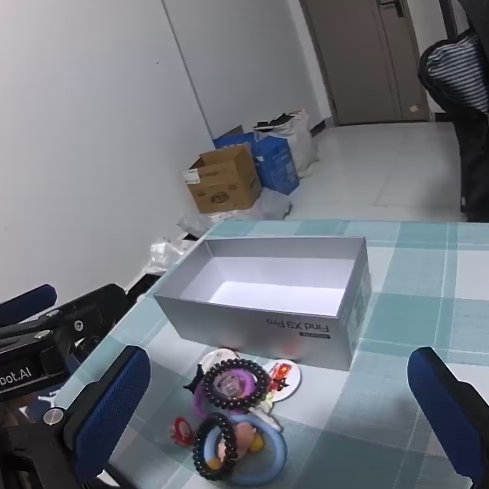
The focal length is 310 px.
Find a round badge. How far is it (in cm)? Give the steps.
Position in the image: (285, 373)
Opposite edges: (270, 381), (301, 378)
Apparent span = sqrt((301 - 270)^2 + (381 - 378)^2) = 31 px
Real span: about 2.4 cm
Depth = focal length * real span / apparent span = 310 * 2.4 / 31 = 24.0 cm
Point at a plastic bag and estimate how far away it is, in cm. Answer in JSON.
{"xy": [290, 127], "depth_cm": 150.7}
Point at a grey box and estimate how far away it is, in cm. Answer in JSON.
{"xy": [293, 298], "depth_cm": 31.2}
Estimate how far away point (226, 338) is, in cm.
26.5
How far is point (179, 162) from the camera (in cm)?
125.9
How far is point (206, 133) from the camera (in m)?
1.38
